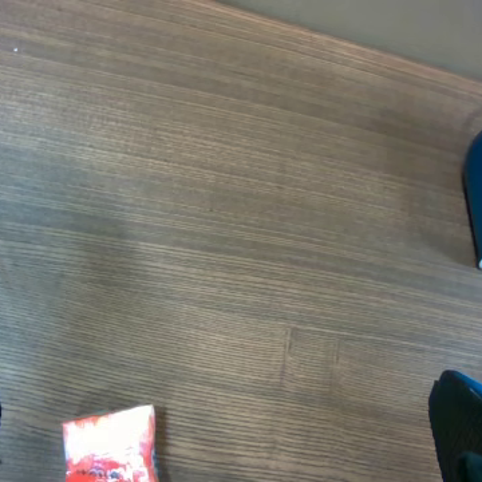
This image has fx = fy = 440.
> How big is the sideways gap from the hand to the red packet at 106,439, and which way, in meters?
0.061 metres to the left.
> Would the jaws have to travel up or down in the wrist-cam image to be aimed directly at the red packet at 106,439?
Down.
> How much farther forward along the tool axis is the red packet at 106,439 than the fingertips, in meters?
0.097 metres.
